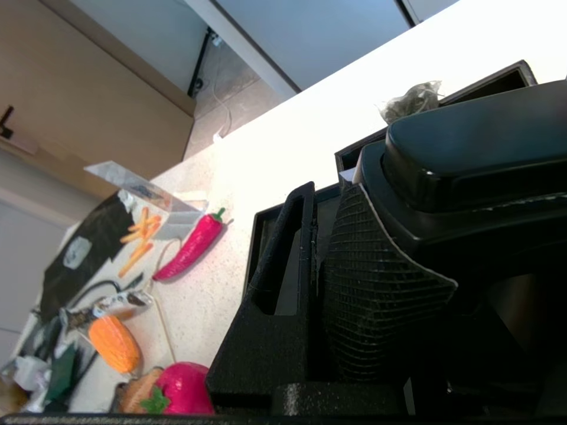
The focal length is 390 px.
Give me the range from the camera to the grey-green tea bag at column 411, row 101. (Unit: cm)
The grey-green tea bag at column 411, row 101 sits about 27.2 centimetres away.
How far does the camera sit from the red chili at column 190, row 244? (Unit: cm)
Approximately 57.7 centimetres.
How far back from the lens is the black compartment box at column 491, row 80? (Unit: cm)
Around 27.0 centimetres.
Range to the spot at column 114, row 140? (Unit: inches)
Estimated at 102.7 inches.
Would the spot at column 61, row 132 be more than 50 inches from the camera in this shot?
yes
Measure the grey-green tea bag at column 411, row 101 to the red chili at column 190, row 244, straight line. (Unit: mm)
Somewhere around 402 millimetres.
